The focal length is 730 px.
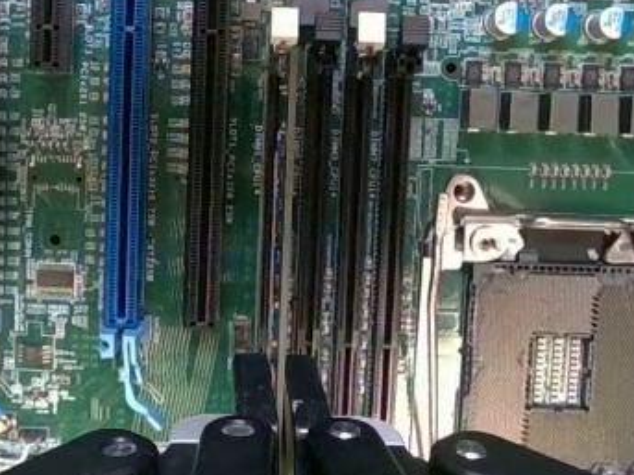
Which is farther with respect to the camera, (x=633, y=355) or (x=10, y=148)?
(x=633, y=355)

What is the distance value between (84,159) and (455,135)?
0.098 m

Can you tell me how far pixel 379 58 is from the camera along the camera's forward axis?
18.5 cm

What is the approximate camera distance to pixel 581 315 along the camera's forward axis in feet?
0.677

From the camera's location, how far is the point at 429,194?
7.79 inches

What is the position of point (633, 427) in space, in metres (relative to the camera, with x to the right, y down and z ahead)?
(0.084, 0.051, 0.213)

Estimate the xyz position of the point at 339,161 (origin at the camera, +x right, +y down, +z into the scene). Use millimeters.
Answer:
(5, -20, 192)

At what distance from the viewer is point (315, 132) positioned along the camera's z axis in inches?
7.44

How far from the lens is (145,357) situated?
7.71 inches

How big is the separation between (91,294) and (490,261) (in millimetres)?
106

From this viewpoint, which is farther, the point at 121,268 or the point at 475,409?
the point at 475,409

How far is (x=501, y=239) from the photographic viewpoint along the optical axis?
0.647 feet

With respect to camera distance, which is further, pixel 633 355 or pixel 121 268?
pixel 633 355

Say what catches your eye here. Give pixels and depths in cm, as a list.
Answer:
- motherboard (74, 182): 18.6 cm
- processor socket (564, 355): 20.8 cm

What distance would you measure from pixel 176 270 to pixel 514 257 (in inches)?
3.53

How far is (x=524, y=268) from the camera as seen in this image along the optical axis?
0.202 meters

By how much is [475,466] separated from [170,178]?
11.1 cm

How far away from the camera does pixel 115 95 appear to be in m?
0.177
